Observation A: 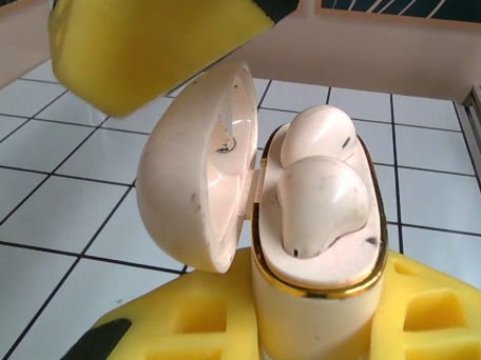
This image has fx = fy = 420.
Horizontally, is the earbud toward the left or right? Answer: right
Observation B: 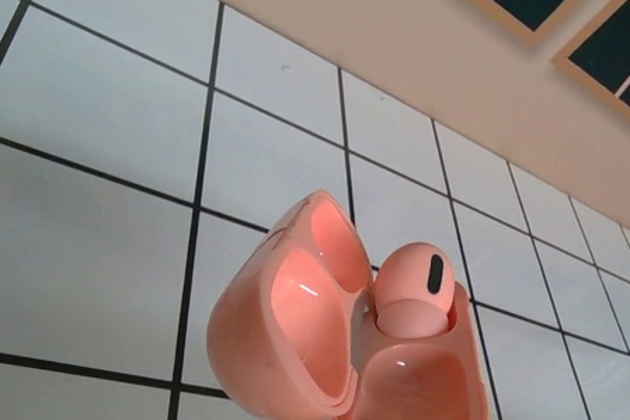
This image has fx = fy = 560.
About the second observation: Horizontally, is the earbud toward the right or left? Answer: right
